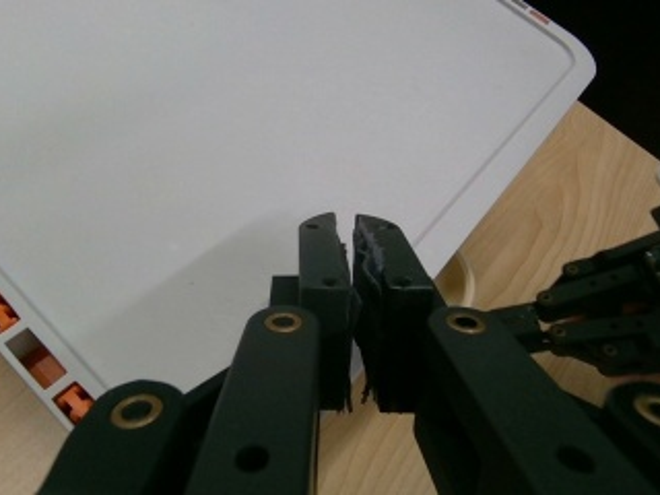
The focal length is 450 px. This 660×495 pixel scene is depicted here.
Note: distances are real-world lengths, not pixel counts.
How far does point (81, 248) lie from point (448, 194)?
4.04 inches

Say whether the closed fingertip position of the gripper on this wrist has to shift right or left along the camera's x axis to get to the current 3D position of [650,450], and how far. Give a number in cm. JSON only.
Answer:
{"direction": "right", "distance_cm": 3.4}

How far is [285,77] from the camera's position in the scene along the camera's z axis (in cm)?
14.5

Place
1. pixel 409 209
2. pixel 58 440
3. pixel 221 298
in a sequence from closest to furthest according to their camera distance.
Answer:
1. pixel 221 298
2. pixel 409 209
3. pixel 58 440

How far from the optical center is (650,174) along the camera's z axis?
48.9 centimetres

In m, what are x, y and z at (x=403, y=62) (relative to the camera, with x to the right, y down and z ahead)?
(0.027, -0.068, 0.166)

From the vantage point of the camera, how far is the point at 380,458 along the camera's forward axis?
0.259 m

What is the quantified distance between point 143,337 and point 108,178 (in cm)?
4.3

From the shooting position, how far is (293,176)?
0.413 feet

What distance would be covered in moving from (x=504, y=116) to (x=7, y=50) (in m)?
0.160

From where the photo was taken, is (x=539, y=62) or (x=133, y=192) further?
(x=539, y=62)

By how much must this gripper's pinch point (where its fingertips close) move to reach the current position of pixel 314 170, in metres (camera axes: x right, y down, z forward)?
(-0.007, -0.029, 0.016)

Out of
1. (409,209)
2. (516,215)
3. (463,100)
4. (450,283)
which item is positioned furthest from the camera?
(516,215)

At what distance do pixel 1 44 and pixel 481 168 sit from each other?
0.147m

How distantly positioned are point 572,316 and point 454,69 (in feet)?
0.482

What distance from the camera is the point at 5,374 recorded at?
22.2cm

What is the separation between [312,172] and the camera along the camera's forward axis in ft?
0.422

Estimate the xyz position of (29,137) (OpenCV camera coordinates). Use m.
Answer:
(-0.075, -0.028, 0.106)

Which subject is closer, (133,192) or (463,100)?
(133,192)

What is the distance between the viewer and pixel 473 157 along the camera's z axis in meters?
0.150

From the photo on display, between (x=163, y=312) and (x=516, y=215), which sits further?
(x=516, y=215)

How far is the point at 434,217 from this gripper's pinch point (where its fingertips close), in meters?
0.037

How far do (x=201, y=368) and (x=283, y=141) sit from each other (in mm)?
70

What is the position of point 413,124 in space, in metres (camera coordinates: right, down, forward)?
(0.028, -0.041, 0.151)

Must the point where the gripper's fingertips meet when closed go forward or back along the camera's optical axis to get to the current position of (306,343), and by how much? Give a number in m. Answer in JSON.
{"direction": "back", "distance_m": 0.047}

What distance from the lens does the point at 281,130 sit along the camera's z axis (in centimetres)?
13.3

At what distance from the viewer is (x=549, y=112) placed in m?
0.173
